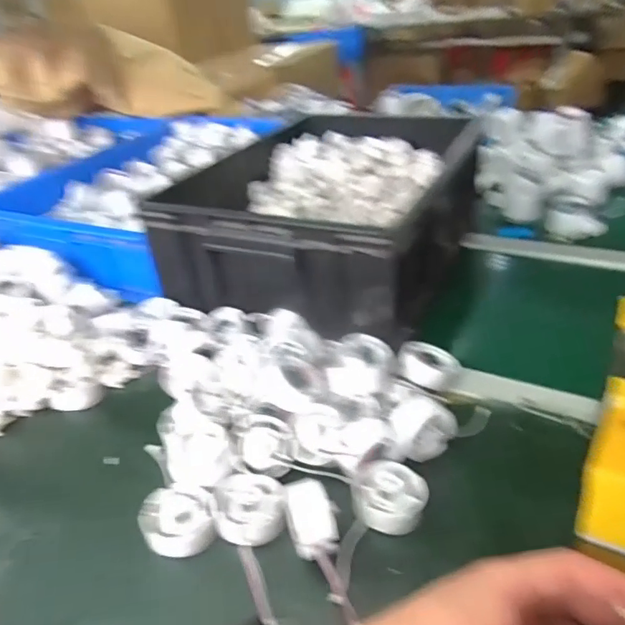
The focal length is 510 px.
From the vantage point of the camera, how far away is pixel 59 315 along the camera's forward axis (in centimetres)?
64.1

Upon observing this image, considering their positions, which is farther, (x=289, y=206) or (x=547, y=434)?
(x=289, y=206)

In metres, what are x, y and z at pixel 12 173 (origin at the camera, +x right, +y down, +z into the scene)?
(-0.630, -0.291, 1.078)

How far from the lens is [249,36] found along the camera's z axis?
2.233 metres

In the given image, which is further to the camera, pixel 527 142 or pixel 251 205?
pixel 527 142

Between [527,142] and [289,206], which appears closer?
[289,206]

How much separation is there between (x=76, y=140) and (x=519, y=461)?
1207mm

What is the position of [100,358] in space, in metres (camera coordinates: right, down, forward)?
(-0.258, 0.056, 0.625)

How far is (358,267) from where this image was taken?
542 mm

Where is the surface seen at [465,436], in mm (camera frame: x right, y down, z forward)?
(152, 123, 509)

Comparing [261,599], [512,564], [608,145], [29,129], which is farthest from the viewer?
[29,129]

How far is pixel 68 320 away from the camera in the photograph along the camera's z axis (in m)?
0.635

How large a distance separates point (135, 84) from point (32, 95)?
255 millimetres

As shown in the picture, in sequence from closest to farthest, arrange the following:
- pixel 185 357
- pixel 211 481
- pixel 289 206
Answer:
1. pixel 211 481
2. pixel 185 357
3. pixel 289 206

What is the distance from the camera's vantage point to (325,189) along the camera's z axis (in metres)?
0.861

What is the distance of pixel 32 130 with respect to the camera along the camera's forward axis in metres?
1.214

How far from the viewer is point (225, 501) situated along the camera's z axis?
0.435m

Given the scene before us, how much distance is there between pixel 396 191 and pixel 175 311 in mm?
434

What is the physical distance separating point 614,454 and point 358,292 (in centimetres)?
29.2

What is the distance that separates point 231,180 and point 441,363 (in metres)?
0.450

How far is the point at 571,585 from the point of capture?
0.263 metres

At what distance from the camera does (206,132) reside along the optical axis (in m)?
1.119

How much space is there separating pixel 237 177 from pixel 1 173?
0.568m
